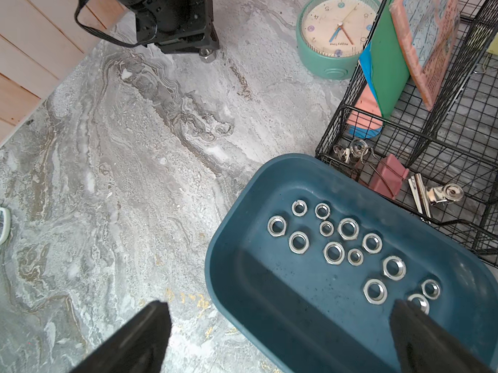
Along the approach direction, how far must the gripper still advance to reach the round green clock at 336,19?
Looks like 34.8 centimeters.
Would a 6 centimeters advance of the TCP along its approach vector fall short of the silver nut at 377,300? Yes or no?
yes
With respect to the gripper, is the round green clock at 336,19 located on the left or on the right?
right
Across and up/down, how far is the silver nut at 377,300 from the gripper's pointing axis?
To center the silver nut at 377,300 on the tool axis, the gripper moves 9.8 centimeters to the right and 13.8 centimeters down.
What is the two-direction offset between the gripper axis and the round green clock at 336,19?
Shift 7.4 centimeters to the right and 11.8 centimeters up.
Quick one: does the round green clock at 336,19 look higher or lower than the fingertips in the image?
The round green clock at 336,19 is higher in the image.
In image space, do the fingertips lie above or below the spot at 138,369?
The fingertips appear above the spot at 138,369 in the photo.
